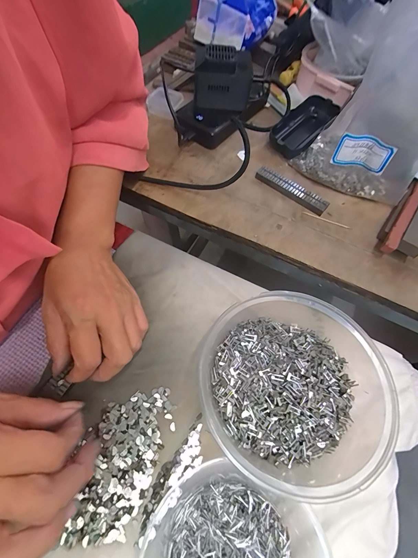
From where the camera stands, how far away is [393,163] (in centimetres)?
35.0

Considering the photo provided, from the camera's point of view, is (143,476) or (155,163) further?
(155,163)

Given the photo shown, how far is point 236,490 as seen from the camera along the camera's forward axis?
210 mm

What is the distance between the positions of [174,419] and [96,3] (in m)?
0.320

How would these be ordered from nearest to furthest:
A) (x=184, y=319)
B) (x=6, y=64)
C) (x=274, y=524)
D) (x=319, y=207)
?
(x=6, y=64) < (x=274, y=524) < (x=184, y=319) < (x=319, y=207)

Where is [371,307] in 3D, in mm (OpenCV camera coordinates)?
(199, 35, 325)

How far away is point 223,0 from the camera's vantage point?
0.390 meters

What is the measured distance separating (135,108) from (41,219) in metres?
0.158

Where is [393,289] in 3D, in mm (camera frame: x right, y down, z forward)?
(196, 12, 283)

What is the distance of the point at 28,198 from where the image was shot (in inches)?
7.30

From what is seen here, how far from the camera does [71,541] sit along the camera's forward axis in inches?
7.55

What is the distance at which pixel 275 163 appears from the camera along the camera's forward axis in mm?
374

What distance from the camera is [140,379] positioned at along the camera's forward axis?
25.0 cm

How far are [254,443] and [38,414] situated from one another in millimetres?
159

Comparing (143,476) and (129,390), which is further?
(129,390)

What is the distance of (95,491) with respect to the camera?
20.2 cm

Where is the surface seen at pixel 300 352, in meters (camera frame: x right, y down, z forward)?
(0.078, 0.063, 0.226)

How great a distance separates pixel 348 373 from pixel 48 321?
10.18 inches

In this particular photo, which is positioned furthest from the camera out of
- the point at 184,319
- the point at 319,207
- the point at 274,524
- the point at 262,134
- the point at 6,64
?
the point at 262,134

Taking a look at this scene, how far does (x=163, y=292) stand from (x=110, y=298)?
0.261 ft

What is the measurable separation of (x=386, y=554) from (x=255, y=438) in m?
0.145

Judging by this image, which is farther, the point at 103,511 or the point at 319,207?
the point at 319,207

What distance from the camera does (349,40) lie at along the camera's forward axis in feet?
1.191
